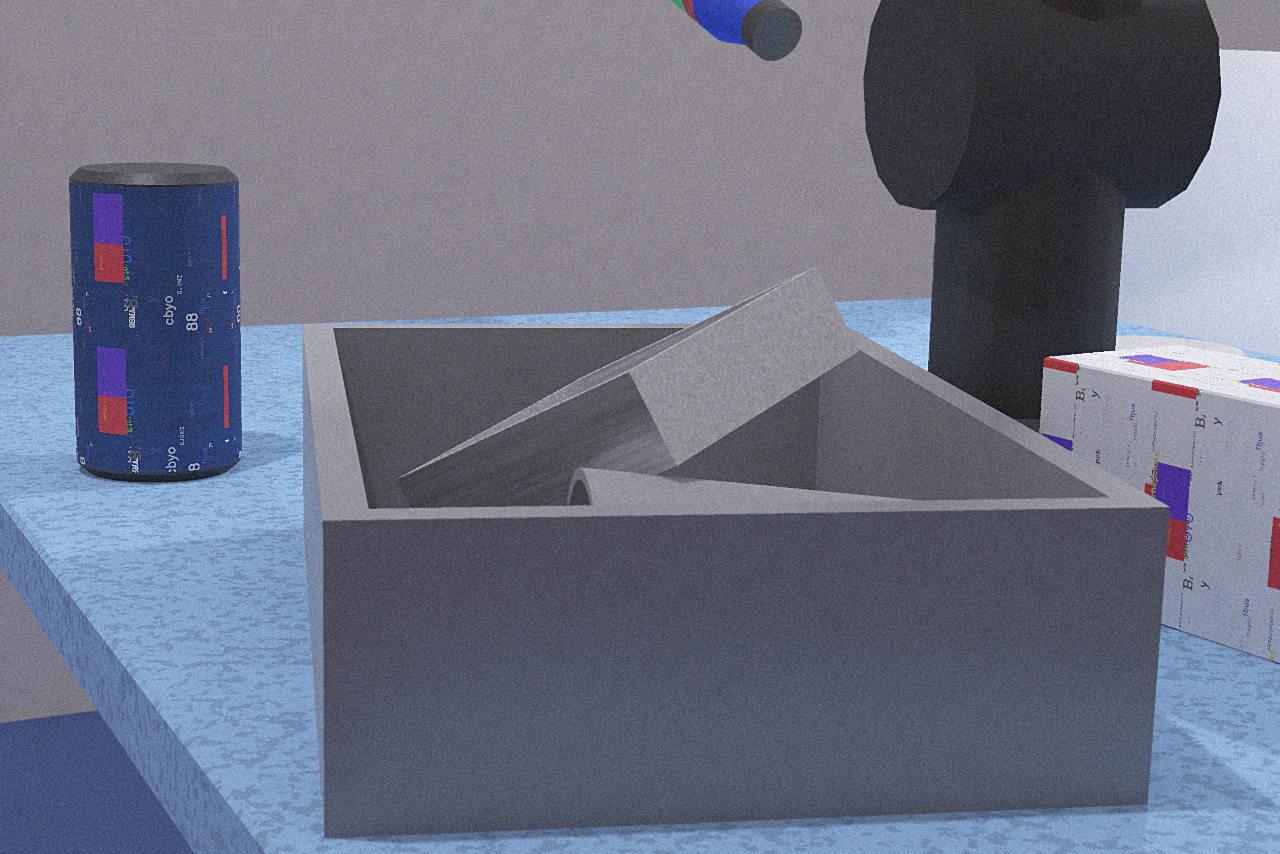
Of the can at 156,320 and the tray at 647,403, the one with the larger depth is the can.
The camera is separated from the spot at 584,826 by 499 mm.
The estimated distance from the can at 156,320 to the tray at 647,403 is 341 mm.
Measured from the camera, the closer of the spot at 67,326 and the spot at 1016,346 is the spot at 1016,346.
